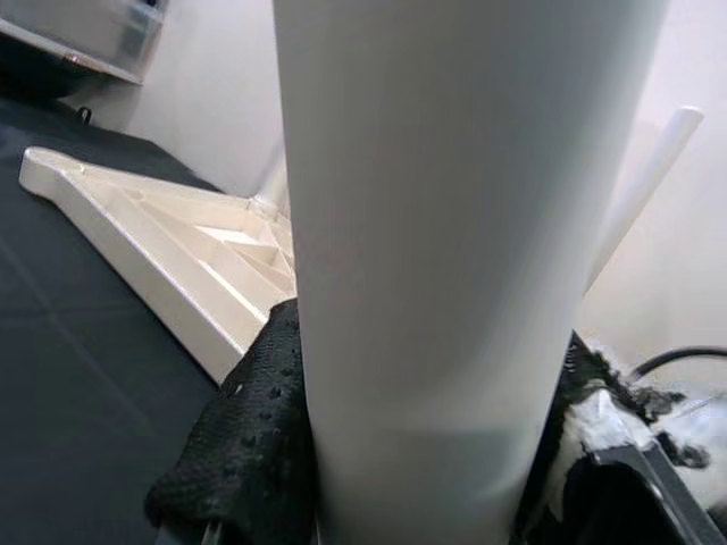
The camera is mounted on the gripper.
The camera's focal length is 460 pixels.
nearer item, the spot at 82,385 vs the spot at 453,84 = The spot at 453,84.
the spot at 101,234 depth (from camera) = 16.8 in.
true distance the spot at 453,84 to the spot at 199,336 = 13.6 in.
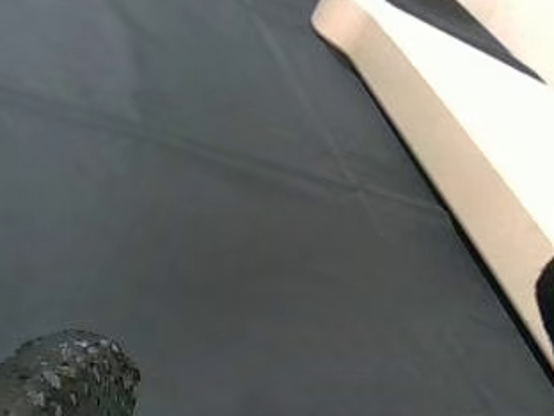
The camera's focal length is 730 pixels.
nearer item, the spot at 324,128 vs the spot at 151,239 = The spot at 151,239.
the spot at 340,271 depth (from camera) = 12.4 in.
true distance the spot at 324,128 to the spot at 151,239 = 7.2 in.
